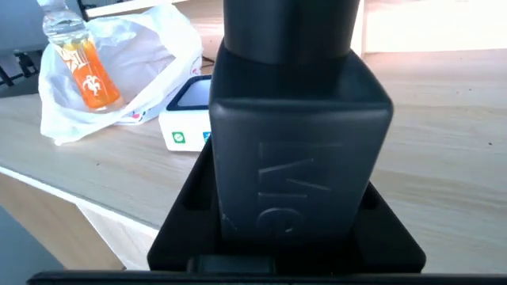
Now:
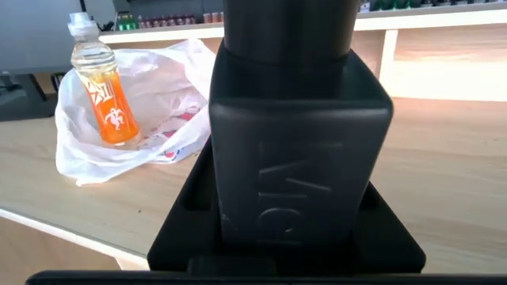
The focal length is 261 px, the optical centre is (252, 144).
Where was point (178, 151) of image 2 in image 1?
[144, 112]
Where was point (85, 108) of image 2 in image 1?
[68, 77]
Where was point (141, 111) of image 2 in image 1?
[129, 79]
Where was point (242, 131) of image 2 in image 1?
on the gripper
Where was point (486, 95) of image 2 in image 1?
[485, 41]
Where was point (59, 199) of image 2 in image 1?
[43, 157]
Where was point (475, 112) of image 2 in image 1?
[464, 61]
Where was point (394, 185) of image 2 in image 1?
hidden
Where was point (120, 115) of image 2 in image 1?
[96, 81]
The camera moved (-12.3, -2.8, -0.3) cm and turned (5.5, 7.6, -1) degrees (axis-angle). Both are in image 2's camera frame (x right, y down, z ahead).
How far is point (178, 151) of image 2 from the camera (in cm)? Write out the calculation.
Same point in image 1: (144, 112)
Lens distortion: small
Corrected for the turn = (144, 112) rotated by (-5.5, -7.6, 1) degrees = (102, 134)
Shift in x = 102 - 178 = -76 px
Pixels from centre = 102 - 252 = -150 px
Depth = (focal length × move right - pixels from centre × move ahead) / shift = (261 × (-12.3) - (-150) × (-0.3)) / (-76) = (-3210.3 - 45) / (-76) = -3255.3 / (-76) = 42.8 cm
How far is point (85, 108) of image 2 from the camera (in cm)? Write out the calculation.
Same point in image 1: (68, 77)
Lens distortion: small
Corrected for the turn = (68, 77) rotated by (-5.5, -7.6, 1) degrees = (17, 93)
Shift in x = 17 - 85 = -68 px
Pixels from centre = 17 - 252 = -235 px
Depth = (focal length × move right - pixels from centre × move ahead) / shift = (261 × (-12.3) - (-235) × (-0.3)) / (-68) = (-3210.3 - 70.5) / (-68) = -3280.8 / (-68) = 48.2 cm
